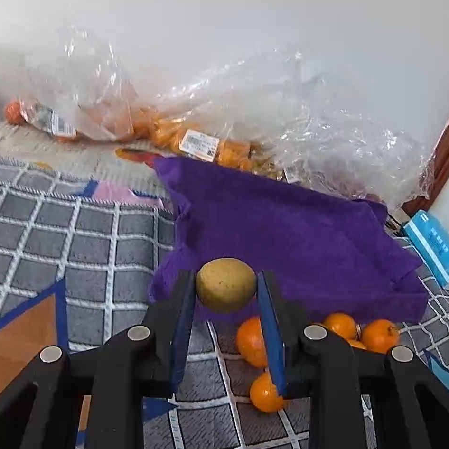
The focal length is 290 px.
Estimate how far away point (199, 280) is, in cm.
12.1
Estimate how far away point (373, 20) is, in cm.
44.4
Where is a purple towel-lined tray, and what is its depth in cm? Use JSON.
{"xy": [302, 233], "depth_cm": 37.9}
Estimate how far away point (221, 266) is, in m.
0.121
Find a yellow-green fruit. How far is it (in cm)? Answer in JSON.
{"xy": [225, 285], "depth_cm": 11.6}
